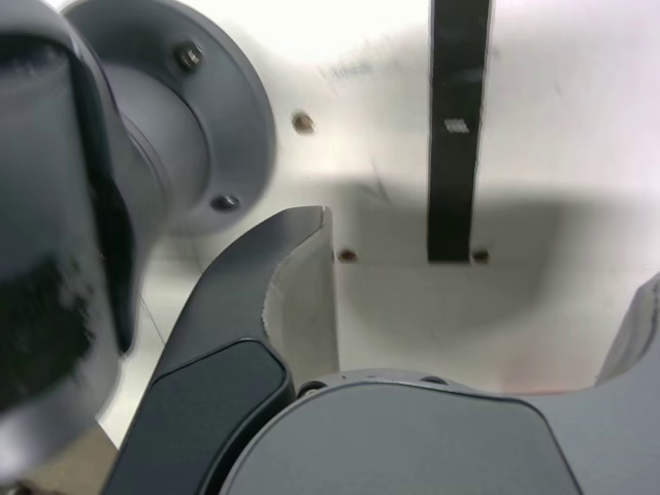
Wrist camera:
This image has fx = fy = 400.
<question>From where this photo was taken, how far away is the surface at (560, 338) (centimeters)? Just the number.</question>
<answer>21.3</answer>
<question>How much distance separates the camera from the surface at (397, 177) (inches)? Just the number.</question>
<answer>7.0</answer>
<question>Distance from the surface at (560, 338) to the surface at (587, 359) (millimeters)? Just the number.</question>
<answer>22</answer>
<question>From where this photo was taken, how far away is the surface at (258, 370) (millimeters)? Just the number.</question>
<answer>69</answer>
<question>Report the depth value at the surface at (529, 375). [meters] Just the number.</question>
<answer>0.233</answer>
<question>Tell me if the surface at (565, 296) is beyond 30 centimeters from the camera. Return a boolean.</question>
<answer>False</answer>
